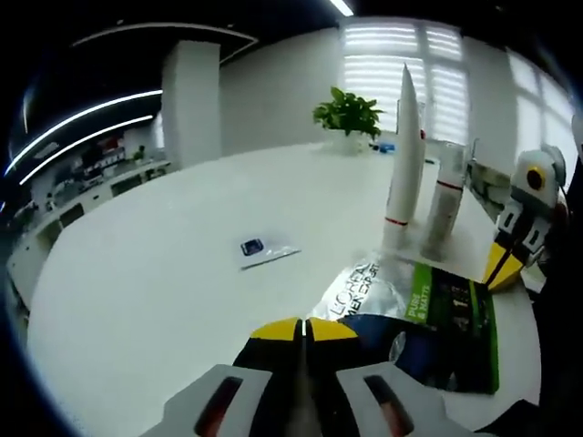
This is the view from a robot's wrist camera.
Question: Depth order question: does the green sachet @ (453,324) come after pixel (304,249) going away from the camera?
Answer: no

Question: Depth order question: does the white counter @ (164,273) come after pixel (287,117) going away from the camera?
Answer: no

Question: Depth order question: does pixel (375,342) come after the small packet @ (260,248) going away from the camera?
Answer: no

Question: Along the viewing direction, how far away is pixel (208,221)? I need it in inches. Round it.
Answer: roughly 11 inches

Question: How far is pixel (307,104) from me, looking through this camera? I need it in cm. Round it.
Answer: roughly 227 centimetres

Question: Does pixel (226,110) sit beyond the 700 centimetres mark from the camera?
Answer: no

